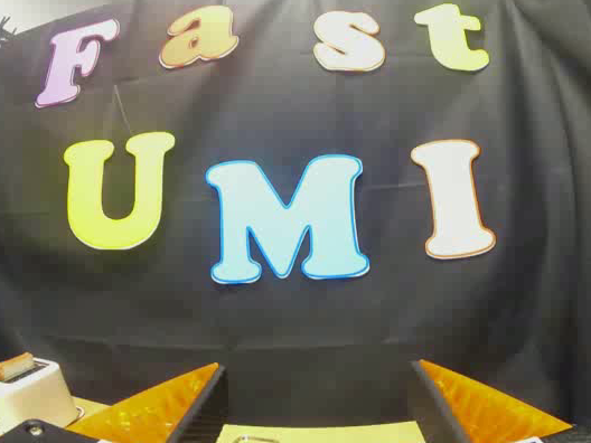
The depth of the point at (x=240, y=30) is 82 centimeters.
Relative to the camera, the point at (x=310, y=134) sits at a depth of 79 centimeters.
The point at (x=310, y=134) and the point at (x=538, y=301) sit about 70 centimeters from each other.
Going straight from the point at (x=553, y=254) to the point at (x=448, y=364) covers 38 centimeters.
